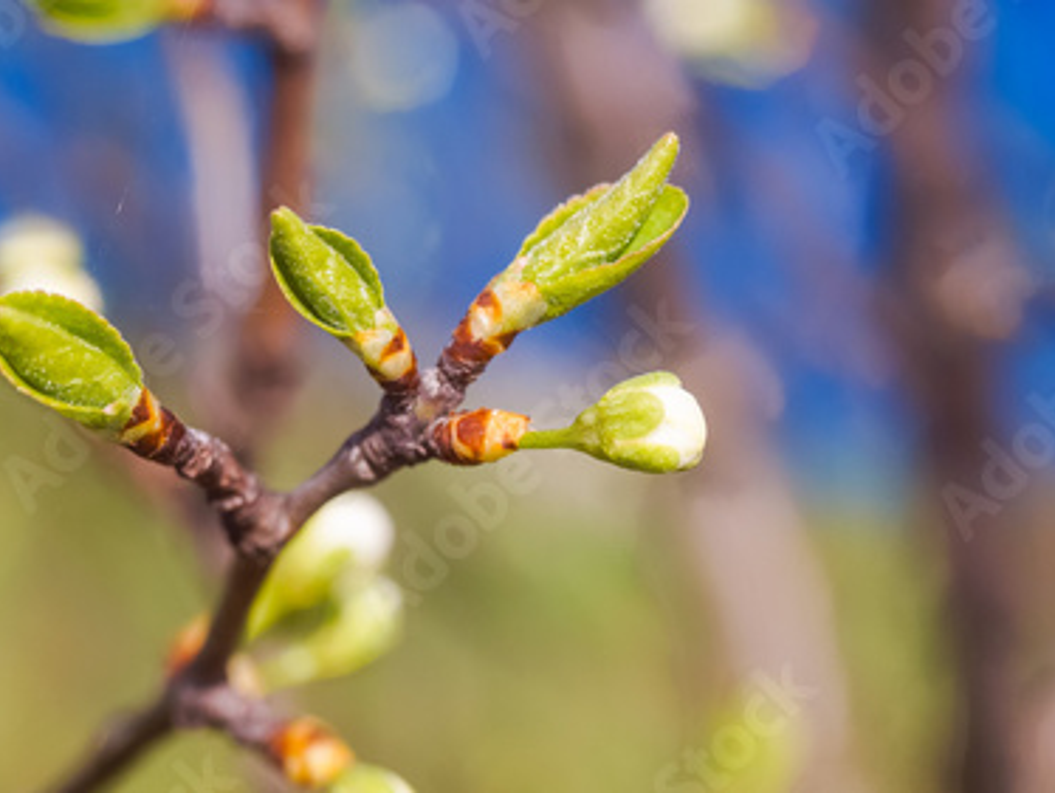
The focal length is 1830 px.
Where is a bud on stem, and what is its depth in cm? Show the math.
Pixel: (574, 258)
Opposite edges: (447, 365), (678, 150)
Size in pixels = sqrt((678 - 447)**2 + (365 - 150)**2) = 316 px
True size ~ 1.4 cm
Depth = focal length * true size / size in pixels = 1830 * 1.4 / 316 = 8.1 cm
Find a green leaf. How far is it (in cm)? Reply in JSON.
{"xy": [63, 356], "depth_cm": 7.4}
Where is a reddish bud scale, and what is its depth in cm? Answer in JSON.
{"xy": [480, 436], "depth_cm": 7.8}
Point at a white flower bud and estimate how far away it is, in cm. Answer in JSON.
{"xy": [636, 427], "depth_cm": 7.8}
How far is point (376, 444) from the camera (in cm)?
7.9
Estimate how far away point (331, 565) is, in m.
0.108
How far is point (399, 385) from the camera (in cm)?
7.9
